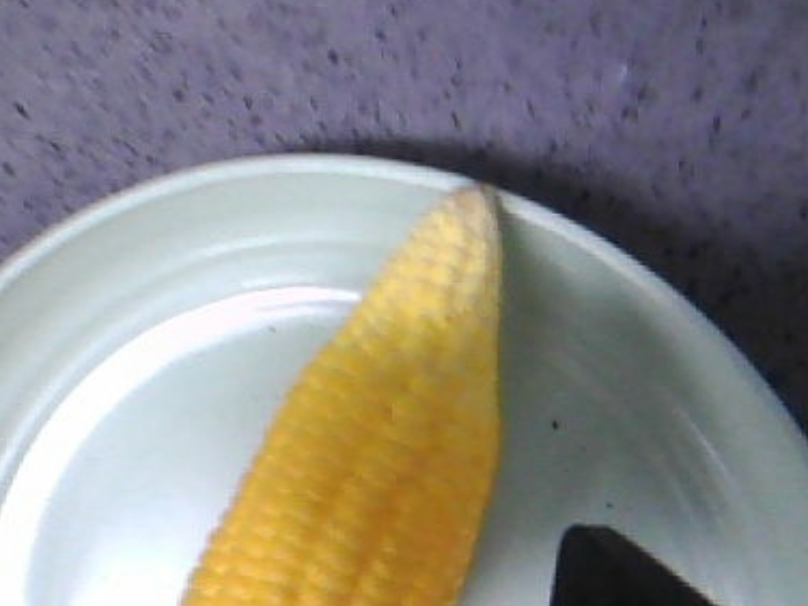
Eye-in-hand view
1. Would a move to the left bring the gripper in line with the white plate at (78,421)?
yes
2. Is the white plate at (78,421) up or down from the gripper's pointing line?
down
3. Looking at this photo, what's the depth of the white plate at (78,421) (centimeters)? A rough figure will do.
about 23 cm
